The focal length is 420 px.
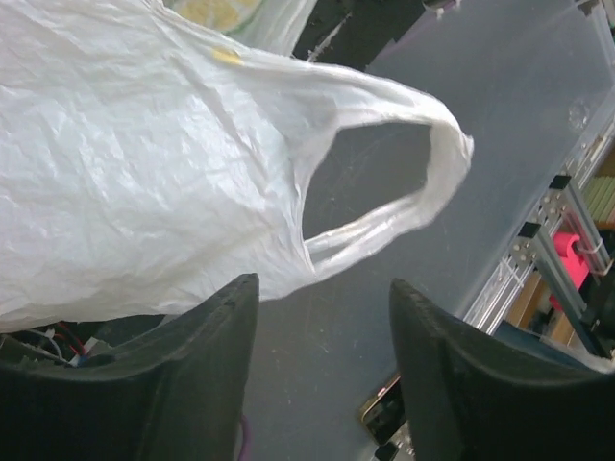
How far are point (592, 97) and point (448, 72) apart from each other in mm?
369

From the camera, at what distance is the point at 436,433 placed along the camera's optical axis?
8.4cm

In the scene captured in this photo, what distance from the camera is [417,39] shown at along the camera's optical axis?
1.658 feet

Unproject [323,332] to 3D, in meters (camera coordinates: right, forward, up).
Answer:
(0.020, 0.511, -0.126)

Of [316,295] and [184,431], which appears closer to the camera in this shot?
[184,431]

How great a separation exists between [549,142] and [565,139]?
0.157 feet

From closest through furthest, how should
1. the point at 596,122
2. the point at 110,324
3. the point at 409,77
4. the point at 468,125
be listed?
1. the point at 110,324
2. the point at 409,77
3. the point at 468,125
4. the point at 596,122

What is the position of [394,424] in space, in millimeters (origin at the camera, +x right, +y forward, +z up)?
(126, 586, -278)

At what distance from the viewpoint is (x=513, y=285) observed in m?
0.686

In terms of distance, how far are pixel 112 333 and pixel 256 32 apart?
31.1 cm

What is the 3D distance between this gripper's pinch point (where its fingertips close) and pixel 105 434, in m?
0.099

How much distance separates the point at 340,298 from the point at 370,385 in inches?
5.72

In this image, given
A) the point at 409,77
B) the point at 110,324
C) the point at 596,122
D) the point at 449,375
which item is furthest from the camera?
the point at 596,122

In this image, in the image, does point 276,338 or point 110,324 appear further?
point 276,338

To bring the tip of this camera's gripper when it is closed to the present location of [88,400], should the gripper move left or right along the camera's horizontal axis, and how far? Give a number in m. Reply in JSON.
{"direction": "left", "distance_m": 0.030}

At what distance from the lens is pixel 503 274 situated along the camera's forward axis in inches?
26.25

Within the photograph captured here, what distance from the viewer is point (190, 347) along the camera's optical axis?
0.272 ft

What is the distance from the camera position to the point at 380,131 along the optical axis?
1.638ft

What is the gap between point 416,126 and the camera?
0.526 meters

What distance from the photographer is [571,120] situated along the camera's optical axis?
2.273 ft

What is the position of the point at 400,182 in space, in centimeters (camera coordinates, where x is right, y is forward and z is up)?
(12.0, 53.0, 6.1)

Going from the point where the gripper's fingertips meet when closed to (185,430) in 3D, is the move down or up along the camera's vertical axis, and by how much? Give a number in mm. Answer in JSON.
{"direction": "down", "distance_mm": 18}

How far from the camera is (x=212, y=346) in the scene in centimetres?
9.5

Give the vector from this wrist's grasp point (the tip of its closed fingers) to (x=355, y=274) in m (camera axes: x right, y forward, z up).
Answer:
(0.055, 0.370, -0.036)

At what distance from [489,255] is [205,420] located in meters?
0.636

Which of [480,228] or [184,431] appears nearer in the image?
[184,431]

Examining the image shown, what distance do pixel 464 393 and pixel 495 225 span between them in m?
0.632
